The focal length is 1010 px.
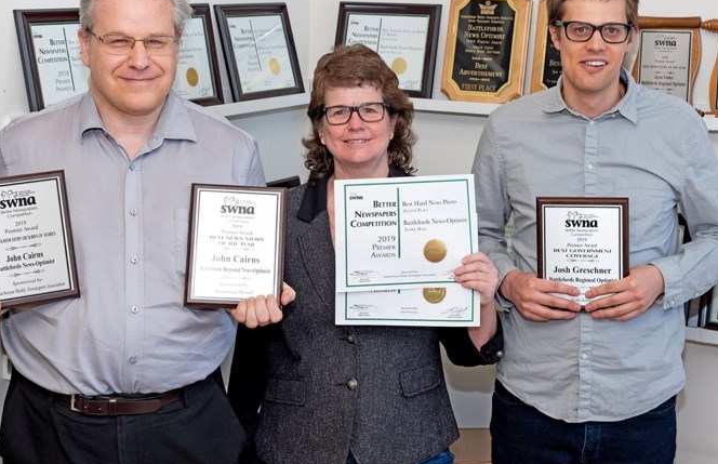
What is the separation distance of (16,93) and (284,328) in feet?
3.04

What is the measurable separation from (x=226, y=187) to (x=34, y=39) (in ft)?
2.59

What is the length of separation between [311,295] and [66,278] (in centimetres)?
52

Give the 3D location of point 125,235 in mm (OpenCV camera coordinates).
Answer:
(-473, 7, 2049)

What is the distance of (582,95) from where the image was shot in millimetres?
2299

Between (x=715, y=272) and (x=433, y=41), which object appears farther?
(x=433, y=41)

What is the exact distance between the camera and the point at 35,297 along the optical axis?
2009 mm

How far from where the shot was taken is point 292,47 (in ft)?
11.5

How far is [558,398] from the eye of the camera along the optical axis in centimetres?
231

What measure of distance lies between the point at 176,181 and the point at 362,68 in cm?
47

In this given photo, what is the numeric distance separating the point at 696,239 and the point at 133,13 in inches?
54.5

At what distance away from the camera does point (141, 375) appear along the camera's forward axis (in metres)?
2.04

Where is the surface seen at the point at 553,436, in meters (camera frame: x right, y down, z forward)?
(0.44, 0.47, 2.31)

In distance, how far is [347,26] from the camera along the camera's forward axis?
353cm

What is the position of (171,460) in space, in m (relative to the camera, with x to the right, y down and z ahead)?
(-0.39, 0.47, 2.08)

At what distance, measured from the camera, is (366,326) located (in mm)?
2184

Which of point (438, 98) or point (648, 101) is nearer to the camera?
point (648, 101)

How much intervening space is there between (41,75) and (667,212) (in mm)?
1552

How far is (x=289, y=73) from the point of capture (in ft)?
11.4

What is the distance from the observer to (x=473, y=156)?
3.58 m
